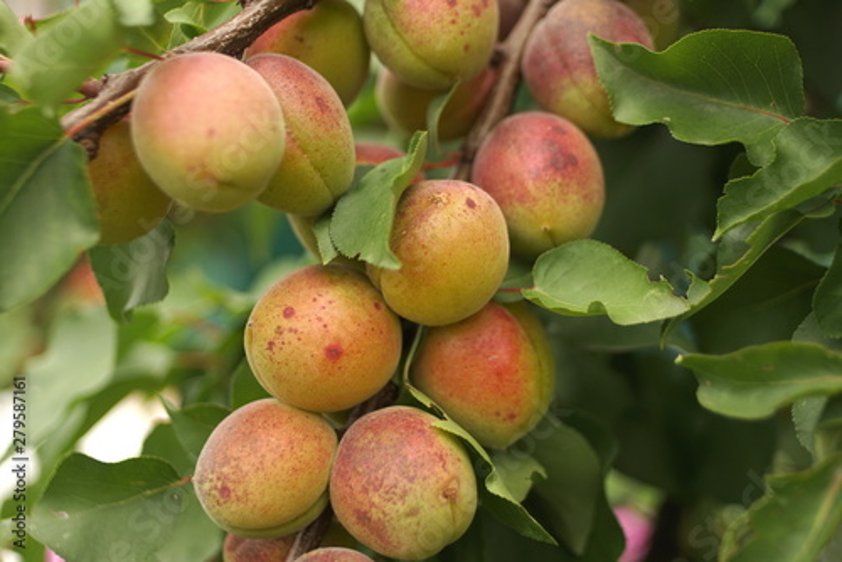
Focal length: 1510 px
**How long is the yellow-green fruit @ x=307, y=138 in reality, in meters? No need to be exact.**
It's about 0.05 m long.

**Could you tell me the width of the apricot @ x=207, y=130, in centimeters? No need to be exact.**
It's about 4 cm across.

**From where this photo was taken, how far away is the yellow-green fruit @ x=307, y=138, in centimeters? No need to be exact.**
That's 45 cm.

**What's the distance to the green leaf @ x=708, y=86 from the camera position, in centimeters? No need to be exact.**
Roughly 46 cm from the viewpoint.

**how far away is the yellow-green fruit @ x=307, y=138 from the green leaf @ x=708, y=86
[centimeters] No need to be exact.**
Estimated: 12 cm.

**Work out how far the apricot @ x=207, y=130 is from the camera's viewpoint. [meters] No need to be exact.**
That's 0.40 m.

